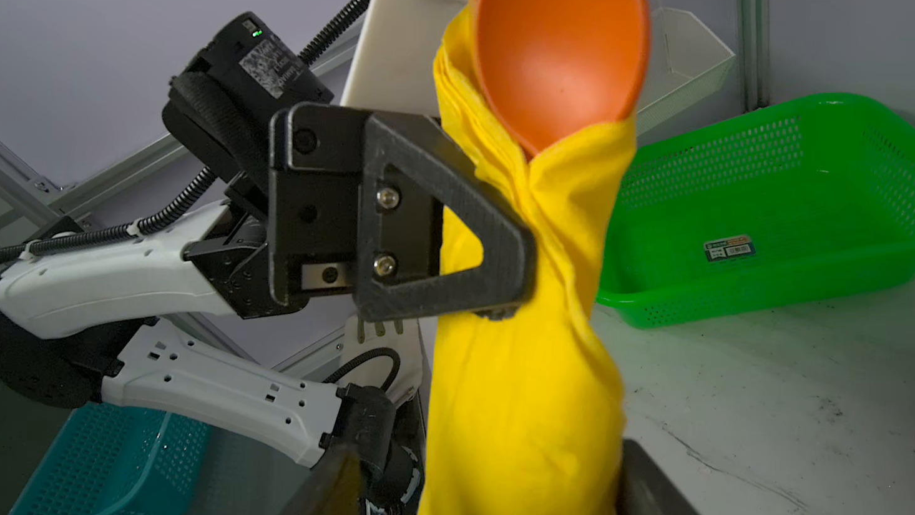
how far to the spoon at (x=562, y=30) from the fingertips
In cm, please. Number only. 8.9
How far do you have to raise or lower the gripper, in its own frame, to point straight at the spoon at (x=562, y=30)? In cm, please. 8.2 up
